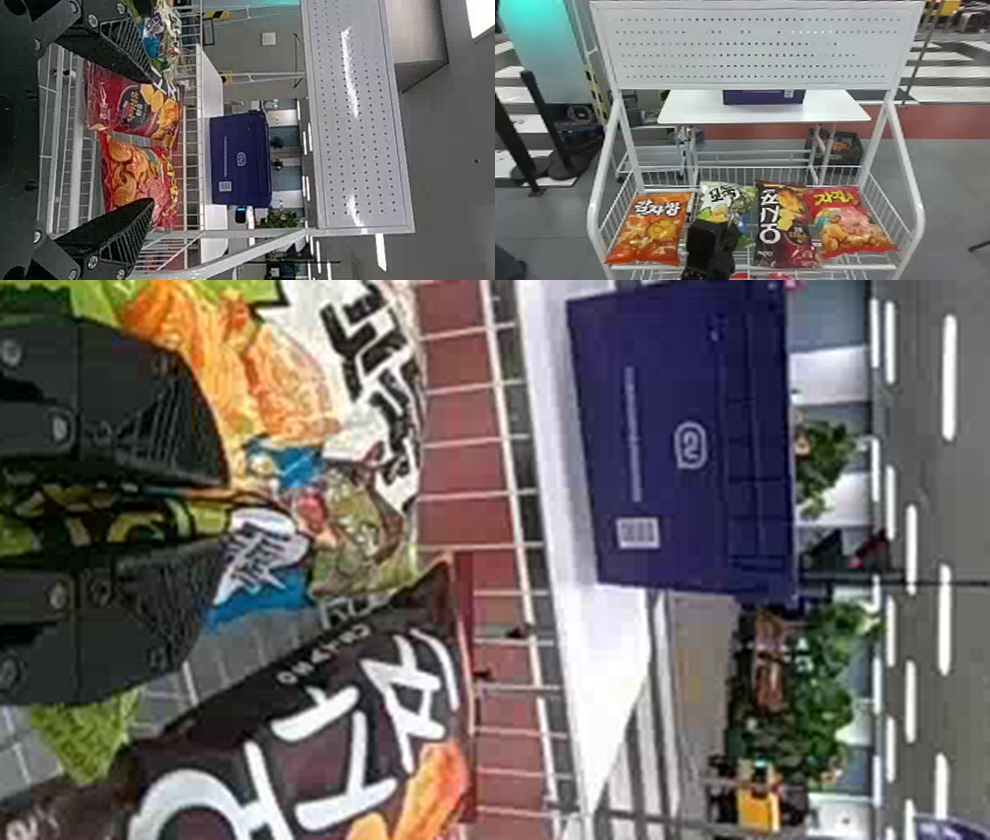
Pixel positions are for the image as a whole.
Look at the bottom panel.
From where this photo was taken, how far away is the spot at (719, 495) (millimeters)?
1140 millimetres

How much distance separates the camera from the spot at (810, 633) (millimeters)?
8582 millimetres

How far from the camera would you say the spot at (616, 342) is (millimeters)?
1123 millimetres

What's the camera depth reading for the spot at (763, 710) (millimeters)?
8371 millimetres

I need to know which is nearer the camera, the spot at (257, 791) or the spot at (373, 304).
the spot at (257, 791)

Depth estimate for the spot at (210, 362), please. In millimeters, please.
194 millimetres

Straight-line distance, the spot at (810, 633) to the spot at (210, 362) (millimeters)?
9222 millimetres

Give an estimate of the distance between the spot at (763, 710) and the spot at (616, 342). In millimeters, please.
8038 millimetres

